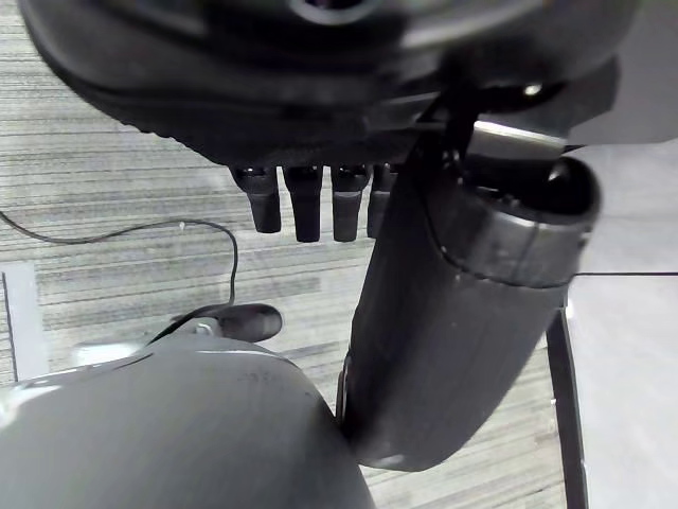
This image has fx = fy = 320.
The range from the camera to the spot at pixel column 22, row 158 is 491 millimeters.
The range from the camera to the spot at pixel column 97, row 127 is 518 millimeters.
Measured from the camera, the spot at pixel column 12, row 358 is 481 millimeters away.
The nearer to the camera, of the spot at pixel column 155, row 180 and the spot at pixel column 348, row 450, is the spot at pixel column 348, row 450.
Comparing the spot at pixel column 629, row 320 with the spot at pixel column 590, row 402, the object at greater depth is the spot at pixel column 590, row 402.
